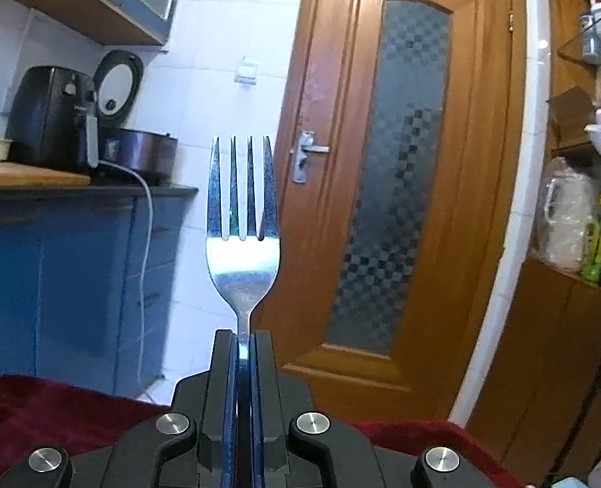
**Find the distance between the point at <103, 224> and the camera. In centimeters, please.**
Depth: 92.6 centimeters.

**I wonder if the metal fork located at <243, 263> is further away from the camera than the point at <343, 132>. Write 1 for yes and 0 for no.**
0

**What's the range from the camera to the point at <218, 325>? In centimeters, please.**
Depth: 152.4 centimeters.

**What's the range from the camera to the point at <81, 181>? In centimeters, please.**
Its depth is about 78.6 centimeters.

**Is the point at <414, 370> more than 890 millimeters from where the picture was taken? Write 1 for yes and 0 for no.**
1

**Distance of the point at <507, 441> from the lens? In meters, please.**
Roughly 1.001 meters from the viewpoint.

